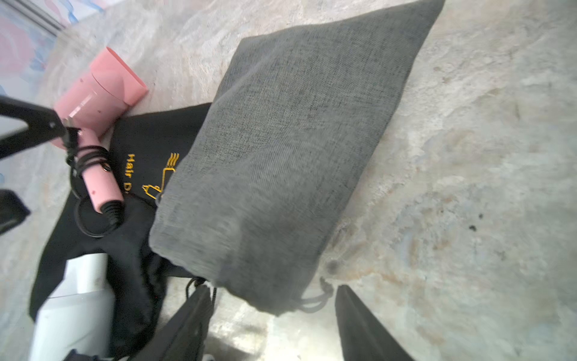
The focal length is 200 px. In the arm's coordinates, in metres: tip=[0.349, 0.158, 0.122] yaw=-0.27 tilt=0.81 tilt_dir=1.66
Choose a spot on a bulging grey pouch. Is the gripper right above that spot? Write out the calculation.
Bulging grey pouch: at (296, 157)
Where the gripper would land: (317, 268)
Error right in the picture ≈ 0.000 m
Error up in the picture ≈ 0.082 m
Picture right, in the arm's axes = (cos(yaw), sin(yaw)) = (cos(-0.27), sin(-0.27)) = (0.964, -0.267)
Picture up, in the arm's axes = (-sin(yaw), cos(yaw)) = (0.267, 0.964)
Move = error right * picture right + error up * picture up = 0.000 * (0.964, -0.267) + 0.082 * (0.267, 0.964) = (0.022, 0.079) m
Target = tip + move = (0.349, 0.158) + (0.022, 0.079) = (0.371, 0.237) m
Length of the move = sqrt(0.022^2 + 0.079^2) = 0.082 m
Lined up (within 0.02 m)? 0.082 >= 0.02, so no
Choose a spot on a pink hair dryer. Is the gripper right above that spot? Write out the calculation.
Pink hair dryer: at (99, 97)
Where the gripper would land: (317, 268)
Error right in the picture ≈ -0.314 m
Error up in the picture ≈ 0.223 m
Picture right, in the arm's axes = (cos(yaw), sin(yaw)) = (cos(-0.27), sin(-0.27)) = (0.964, -0.267)
Picture up, in the arm's axes = (-sin(yaw), cos(yaw)) = (0.267, 0.964)
Move = error right * picture right + error up * picture up = -0.314 * (0.964, -0.267) + 0.223 * (0.267, 0.964) = (-0.243, 0.299) m
Target = tip + move = (0.349, 0.158) + (-0.243, 0.299) = (0.106, 0.457) m
Length of the move = sqrt((-0.243)^2 + 0.299^2) = 0.385 m
Lined up (within 0.02 m)? 0.385 >= 0.02, so no
